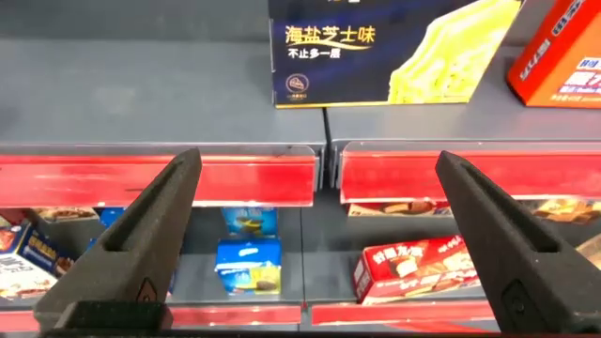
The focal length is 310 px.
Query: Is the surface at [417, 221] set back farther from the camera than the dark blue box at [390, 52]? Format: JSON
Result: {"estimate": true}
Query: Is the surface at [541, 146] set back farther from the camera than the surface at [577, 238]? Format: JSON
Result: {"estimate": false}
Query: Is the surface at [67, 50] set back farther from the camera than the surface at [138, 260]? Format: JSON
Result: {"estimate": true}
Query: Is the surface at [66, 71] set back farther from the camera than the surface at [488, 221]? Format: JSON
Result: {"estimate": true}
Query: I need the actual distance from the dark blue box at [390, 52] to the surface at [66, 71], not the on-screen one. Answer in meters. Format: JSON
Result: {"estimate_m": 0.275}
